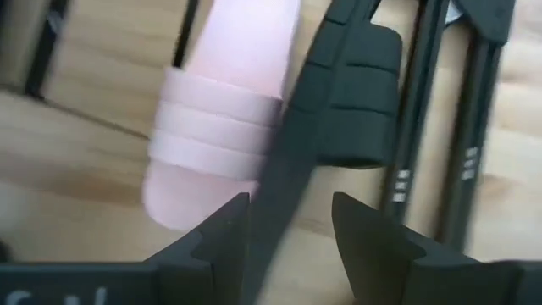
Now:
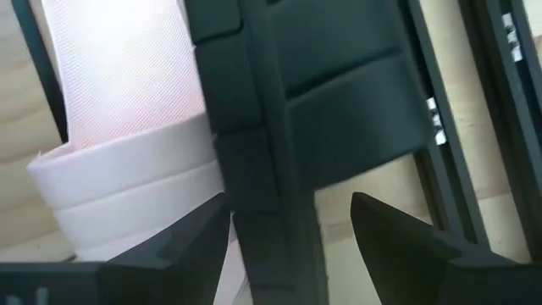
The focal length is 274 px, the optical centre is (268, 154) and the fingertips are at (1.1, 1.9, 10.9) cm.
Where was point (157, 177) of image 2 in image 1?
[226, 115]
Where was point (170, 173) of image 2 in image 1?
[234, 117]
